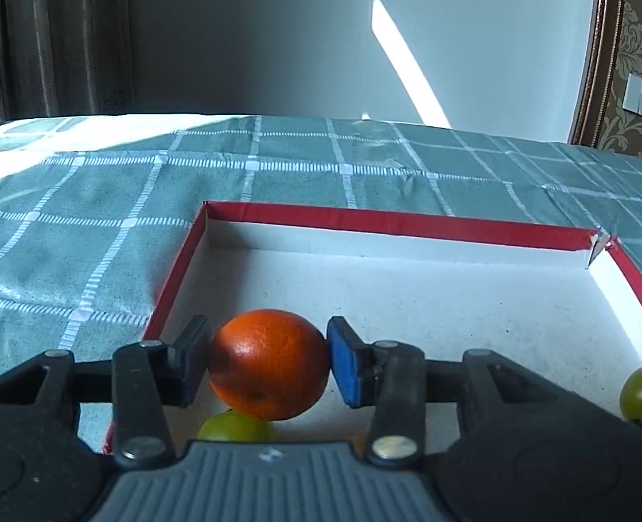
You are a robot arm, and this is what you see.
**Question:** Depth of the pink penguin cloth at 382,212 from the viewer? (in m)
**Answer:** not in the image

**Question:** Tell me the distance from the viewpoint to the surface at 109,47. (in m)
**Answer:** 0.980 meters

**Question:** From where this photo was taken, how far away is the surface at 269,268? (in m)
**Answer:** 0.278 meters

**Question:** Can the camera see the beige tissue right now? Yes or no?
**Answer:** no

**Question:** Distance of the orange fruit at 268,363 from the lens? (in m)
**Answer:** 0.133 meters

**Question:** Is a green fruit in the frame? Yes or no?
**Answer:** yes

